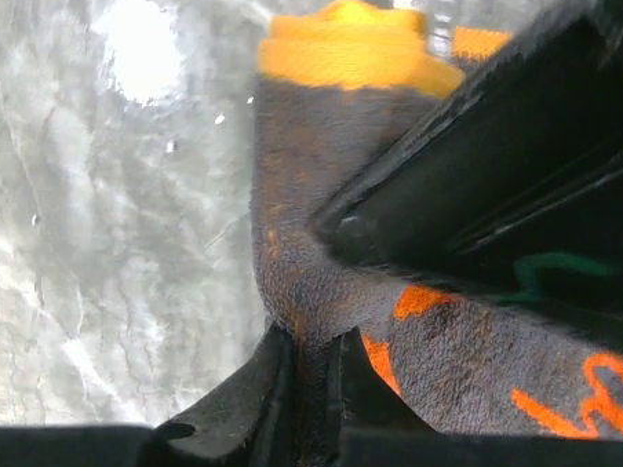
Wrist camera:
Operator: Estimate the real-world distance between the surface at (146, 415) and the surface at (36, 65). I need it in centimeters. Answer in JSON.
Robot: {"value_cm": 11}
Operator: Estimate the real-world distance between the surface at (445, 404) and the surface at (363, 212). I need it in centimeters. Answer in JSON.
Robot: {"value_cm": 9}
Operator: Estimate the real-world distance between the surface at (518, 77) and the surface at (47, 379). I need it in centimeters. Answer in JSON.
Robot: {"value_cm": 16}
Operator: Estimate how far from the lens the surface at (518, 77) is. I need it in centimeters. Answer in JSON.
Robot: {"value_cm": 9}
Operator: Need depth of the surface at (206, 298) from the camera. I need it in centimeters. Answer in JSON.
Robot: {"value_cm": 17}
